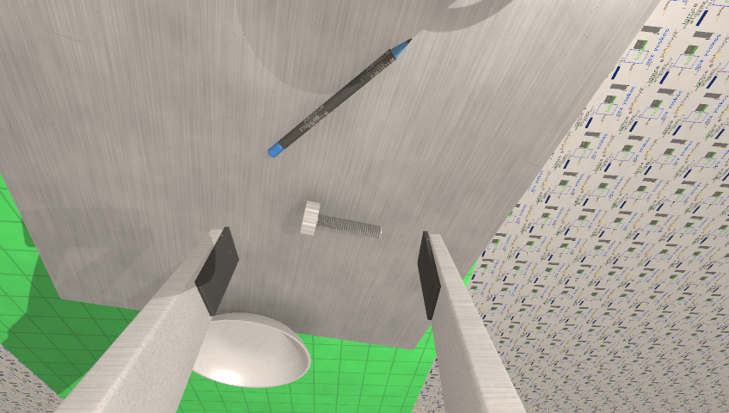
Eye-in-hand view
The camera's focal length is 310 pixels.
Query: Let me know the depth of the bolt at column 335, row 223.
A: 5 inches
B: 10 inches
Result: B
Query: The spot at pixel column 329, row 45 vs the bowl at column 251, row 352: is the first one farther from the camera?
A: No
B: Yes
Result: A
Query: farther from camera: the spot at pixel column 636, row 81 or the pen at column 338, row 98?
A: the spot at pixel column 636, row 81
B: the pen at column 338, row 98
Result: A
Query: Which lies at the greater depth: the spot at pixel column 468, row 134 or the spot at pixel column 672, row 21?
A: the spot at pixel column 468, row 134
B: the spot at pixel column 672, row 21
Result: B
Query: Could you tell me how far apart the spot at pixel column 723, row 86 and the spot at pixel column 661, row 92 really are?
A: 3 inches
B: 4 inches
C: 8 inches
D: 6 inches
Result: C
